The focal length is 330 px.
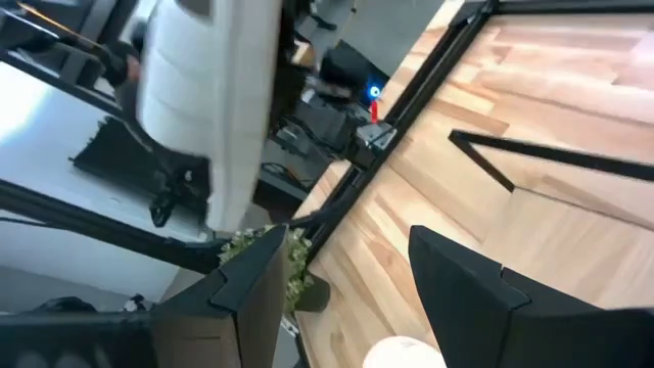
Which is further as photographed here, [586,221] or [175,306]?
[586,221]

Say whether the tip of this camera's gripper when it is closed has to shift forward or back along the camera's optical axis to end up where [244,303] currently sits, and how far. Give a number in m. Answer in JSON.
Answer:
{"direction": "back", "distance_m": 0.044}

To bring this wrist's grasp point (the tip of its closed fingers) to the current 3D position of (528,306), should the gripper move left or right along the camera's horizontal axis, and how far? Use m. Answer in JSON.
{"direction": "right", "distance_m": 0.025}

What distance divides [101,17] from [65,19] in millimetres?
527

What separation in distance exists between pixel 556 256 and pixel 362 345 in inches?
12.91

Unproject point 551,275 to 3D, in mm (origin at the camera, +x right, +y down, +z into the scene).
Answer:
(227, 95, 330)

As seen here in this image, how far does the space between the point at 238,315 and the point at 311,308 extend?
2.031 feet

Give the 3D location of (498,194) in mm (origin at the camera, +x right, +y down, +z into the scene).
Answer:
(243, 19, 464)

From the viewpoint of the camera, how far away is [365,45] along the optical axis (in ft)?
10.135

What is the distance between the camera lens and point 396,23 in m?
2.795

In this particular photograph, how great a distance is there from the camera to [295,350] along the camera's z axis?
25.99 inches

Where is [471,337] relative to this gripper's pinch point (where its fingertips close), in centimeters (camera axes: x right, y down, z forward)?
(2.1, 1.5, -3.9)

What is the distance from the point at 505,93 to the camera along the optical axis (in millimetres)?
531

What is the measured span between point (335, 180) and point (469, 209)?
0.368m

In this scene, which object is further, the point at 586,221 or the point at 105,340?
the point at 586,221

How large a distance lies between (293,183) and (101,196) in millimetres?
2855

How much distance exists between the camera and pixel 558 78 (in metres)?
0.468

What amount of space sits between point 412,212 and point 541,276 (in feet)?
0.840

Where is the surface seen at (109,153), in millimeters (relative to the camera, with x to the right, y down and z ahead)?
(-2333, -296, 3574)

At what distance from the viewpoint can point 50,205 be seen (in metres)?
0.542

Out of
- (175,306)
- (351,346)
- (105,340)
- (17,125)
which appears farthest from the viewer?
(17,125)

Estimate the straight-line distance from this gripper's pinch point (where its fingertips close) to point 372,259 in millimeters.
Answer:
516

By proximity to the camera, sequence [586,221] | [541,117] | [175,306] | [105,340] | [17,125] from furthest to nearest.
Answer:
[17,125] → [541,117] → [586,221] → [175,306] → [105,340]

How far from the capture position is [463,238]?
47.7cm

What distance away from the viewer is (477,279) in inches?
2.67

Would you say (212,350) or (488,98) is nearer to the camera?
(212,350)

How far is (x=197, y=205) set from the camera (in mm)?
1817
